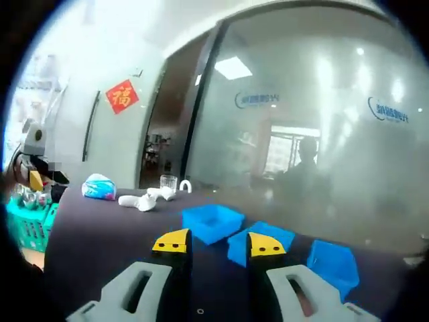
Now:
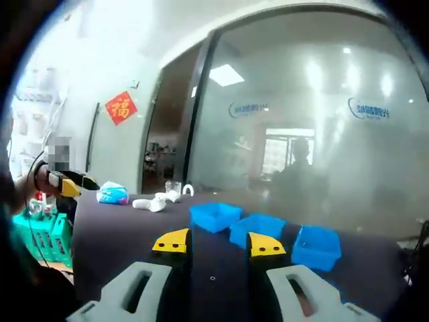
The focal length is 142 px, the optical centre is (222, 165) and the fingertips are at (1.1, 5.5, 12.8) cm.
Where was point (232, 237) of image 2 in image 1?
[231, 251]
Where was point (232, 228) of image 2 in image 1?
[231, 242]
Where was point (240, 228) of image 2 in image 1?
[240, 241]
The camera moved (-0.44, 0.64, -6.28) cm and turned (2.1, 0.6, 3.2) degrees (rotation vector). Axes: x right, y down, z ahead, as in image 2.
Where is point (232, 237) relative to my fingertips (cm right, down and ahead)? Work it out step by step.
Match in image 1: (231, 251)
Lens distortion: too large to triangulate
Depth ≈ 34.9 cm
Right of the camera ≈ 2.9 cm
Down from the camera ≈ 19.5 cm
Offset = (right, down, depth) − fingertips = (2.9, 19.5, 34.9) − (1.1, 5.5, 12.8) = (1.8, 14.0, 22.1) cm
Would the fingertips close on that exact spot? no
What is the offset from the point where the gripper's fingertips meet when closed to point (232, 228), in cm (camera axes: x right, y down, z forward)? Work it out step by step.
Match in image 1: (231, 242)
Lens distortion: too large to triangulate
Depth ≈ 35.1 cm
Right of the camera ≈ 2.9 cm
Down from the camera ≈ 16.8 cm
Offset = (right, down, depth) − fingertips = (2.9, 16.8, 35.1) − (1.1, 5.5, 12.8) = (1.8, 11.3, 22.3) cm
Would the fingertips close on that exact spot? no
